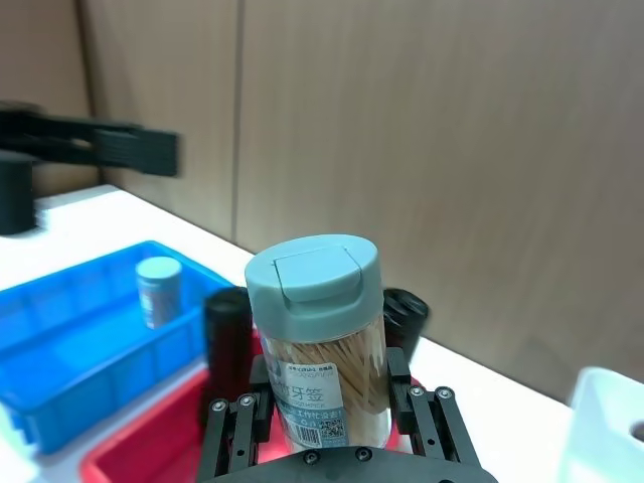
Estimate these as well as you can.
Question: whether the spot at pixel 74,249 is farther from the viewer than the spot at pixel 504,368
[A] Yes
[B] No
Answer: A

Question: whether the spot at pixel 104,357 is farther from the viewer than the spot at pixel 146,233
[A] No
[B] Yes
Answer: A

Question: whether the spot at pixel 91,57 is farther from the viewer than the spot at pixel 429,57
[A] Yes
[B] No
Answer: A

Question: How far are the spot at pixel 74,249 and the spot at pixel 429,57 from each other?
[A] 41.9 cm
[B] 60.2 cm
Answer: B

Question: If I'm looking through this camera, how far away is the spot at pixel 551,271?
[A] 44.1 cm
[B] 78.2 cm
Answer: A

